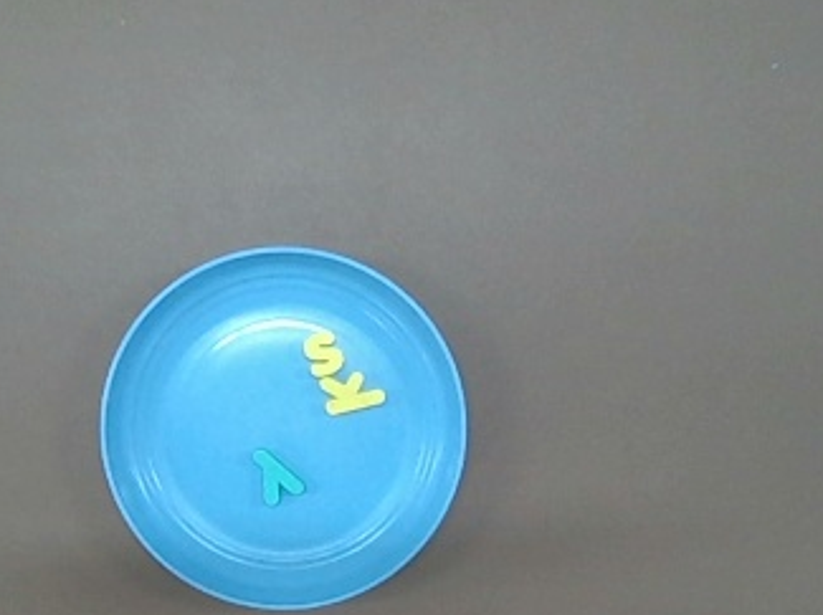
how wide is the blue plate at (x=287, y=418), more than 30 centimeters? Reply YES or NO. NO
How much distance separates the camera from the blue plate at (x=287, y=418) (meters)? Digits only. 0.541
